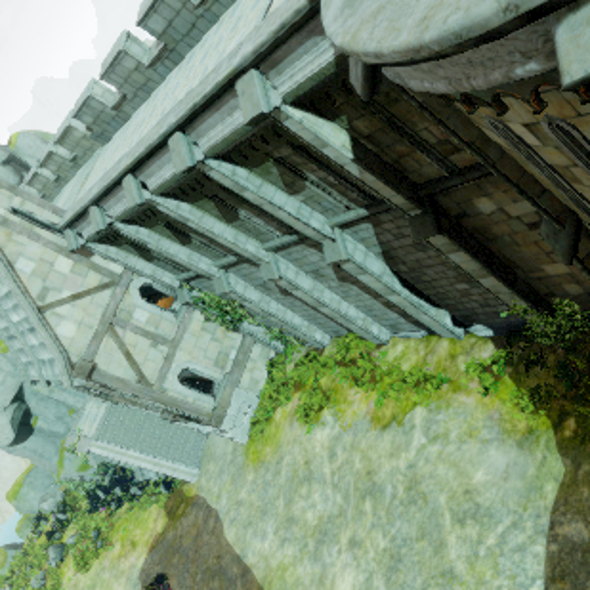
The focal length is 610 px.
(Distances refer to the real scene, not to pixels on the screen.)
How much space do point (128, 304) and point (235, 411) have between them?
615 centimetres

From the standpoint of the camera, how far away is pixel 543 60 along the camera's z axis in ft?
15.8

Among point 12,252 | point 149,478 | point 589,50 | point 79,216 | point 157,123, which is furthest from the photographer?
point 149,478

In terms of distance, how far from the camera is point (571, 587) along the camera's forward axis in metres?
12.0

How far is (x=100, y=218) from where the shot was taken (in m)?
20.8

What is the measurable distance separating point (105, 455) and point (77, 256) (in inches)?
465

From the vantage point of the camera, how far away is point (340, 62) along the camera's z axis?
10081 mm

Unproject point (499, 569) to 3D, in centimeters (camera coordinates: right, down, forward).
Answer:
(475, 639, 1342)

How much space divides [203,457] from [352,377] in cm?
1145

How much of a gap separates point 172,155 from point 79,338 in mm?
11932

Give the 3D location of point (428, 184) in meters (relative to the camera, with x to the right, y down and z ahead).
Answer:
(2.90, -2.37, 12.81)

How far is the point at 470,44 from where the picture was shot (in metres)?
5.01

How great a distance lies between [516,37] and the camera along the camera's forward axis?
476 cm

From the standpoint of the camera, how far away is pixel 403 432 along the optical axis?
18.3m

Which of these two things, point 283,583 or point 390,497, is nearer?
point 390,497

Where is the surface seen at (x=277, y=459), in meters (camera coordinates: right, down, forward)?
(-0.52, 6.51, 24.52)

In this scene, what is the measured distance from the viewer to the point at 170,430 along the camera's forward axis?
1239 inches

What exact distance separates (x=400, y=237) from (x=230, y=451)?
16.4 meters

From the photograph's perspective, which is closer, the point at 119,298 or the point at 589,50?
the point at 589,50

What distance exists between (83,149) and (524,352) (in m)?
19.4

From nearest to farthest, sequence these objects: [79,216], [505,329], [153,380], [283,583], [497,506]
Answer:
[497,506] < [505,329] < [283,583] < [79,216] < [153,380]

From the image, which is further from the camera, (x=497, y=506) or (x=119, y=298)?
(x=119, y=298)

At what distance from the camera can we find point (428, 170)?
12.5 metres
